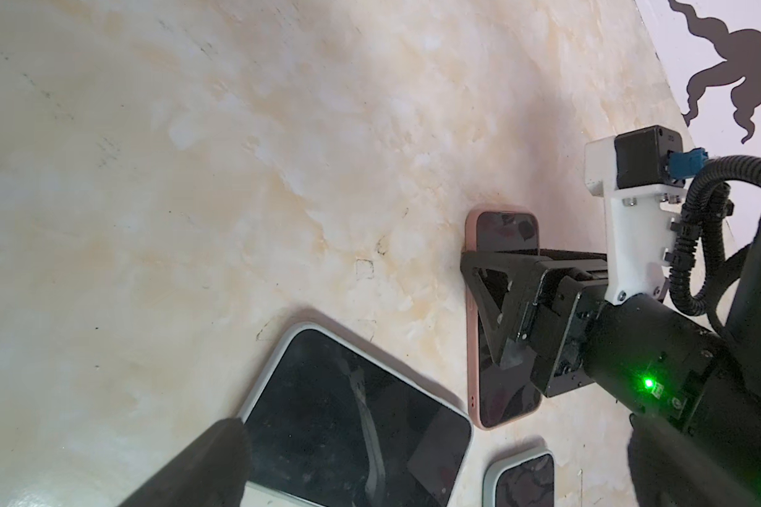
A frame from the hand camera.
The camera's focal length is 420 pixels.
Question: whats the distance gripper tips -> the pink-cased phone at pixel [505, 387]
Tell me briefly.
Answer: Roughly 9.4 inches.

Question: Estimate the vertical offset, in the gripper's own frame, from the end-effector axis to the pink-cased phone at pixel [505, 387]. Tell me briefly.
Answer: The gripper should go 6.6 inches down.

